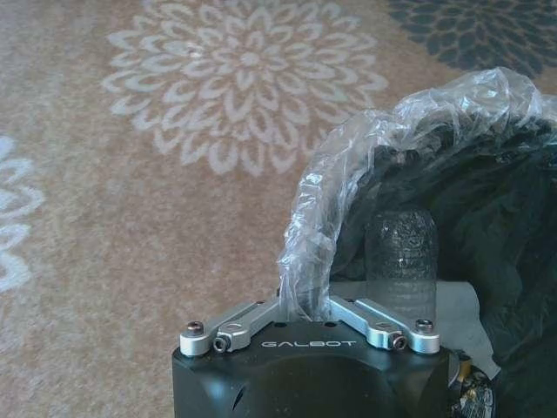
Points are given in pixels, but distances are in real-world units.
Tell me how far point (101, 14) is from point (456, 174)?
25.05 inches

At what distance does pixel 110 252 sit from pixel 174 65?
12.43 inches

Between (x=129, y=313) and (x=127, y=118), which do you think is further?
(x=127, y=118)

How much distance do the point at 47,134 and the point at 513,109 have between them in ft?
1.775

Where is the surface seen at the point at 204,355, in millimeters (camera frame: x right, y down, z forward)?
(-28, 53, 127)

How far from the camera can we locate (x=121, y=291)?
40.0 centimetres

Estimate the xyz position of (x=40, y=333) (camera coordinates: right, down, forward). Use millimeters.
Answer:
(-264, 131, 374)

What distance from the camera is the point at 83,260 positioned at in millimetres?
411

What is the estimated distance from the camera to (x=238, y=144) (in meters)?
0.499

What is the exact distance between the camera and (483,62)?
61.9 centimetres

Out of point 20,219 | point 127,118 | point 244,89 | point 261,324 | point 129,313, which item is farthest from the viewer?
point 244,89

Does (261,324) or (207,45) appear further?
(207,45)

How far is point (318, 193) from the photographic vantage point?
0.166m

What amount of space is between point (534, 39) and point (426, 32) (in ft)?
0.713

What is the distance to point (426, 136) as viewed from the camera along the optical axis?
18.3 cm

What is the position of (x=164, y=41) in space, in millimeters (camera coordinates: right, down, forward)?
(-192, -288, 568)

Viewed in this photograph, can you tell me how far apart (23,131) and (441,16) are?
74.9 cm

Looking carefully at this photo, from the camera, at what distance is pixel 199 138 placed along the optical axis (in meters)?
0.496

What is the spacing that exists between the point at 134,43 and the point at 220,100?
18.4 cm

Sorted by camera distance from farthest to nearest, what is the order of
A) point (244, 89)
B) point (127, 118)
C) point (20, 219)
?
point (244, 89) → point (127, 118) → point (20, 219)

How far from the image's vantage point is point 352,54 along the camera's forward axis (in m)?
0.596

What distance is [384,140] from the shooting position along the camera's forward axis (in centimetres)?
17.4

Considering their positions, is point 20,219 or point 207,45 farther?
point 207,45
